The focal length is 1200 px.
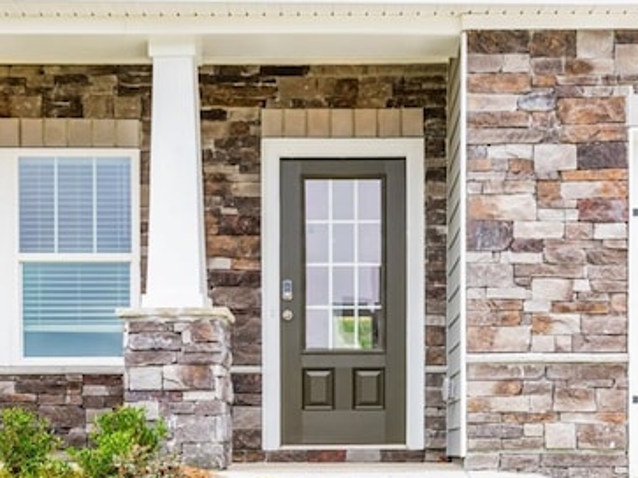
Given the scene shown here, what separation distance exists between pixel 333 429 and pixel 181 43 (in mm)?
3071

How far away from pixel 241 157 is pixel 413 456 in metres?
2.56

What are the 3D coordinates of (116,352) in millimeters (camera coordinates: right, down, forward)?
(-1498, 841, 8889)

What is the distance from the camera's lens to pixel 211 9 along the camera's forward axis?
7.51 m

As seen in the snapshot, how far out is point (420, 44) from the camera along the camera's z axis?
8.03 meters

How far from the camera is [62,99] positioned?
8.93 meters

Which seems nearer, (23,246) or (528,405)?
(528,405)

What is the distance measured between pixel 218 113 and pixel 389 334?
82.1 inches

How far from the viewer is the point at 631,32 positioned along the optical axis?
7.65 meters

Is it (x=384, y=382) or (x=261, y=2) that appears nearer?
(x=261, y=2)

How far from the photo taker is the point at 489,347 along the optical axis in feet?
24.7

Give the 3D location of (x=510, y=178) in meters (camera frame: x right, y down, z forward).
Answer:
(1.22, -0.39, 7.61)

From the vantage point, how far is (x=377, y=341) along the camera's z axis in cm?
897

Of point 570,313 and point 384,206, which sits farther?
point 384,206

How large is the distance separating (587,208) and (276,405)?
110 inches

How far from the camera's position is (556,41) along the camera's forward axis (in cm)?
766

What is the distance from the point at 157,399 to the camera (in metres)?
7.46

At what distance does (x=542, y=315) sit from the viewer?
7.55 metres

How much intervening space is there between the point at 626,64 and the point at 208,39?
271cm

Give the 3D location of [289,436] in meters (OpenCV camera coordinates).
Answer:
(-0.22, 1.47, 8.86)

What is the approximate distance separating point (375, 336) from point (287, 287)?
29.9 inches
